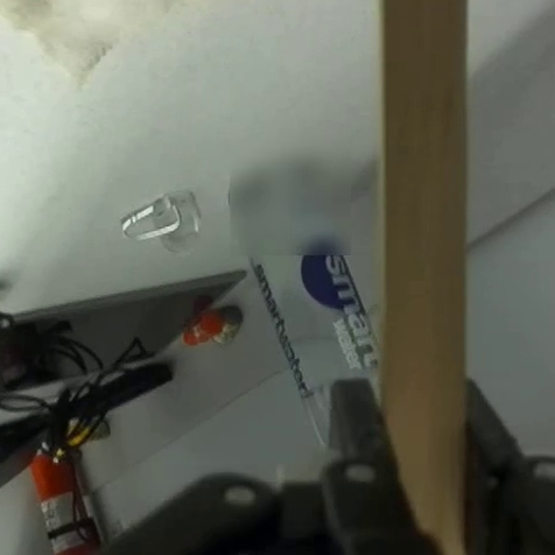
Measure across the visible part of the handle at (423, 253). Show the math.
Physical size ≈ 1.3 cm
Opposite edges: (382, 254), (464, 253)
Size in pixels = √((464 − 382)² + (254 − 253)²) = 82 px
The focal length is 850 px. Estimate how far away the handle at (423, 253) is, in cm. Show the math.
Depth = focal length × physical size ÷ size in pixels = 850 × 1.3 ÷ 82 = 13.5 cm
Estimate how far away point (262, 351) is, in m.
1.070
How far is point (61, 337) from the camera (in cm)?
97.8
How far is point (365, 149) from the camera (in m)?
0.771
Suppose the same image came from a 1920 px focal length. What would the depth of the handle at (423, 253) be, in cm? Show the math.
Depth = focal length × physical size ÷ size in pixels = 1920 × 1.3 ÷ 82 = 30.4 cm
